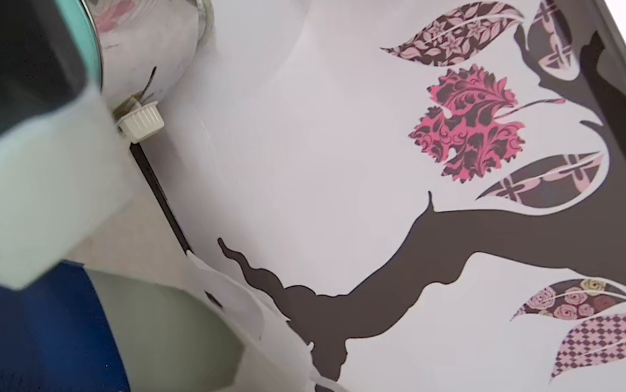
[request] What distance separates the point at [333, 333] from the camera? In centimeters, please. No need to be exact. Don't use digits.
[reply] Fifty-one centimetres.
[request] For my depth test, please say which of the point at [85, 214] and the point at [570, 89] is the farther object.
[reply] The point at [570, 89].
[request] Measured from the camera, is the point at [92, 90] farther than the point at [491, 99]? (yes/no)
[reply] No.
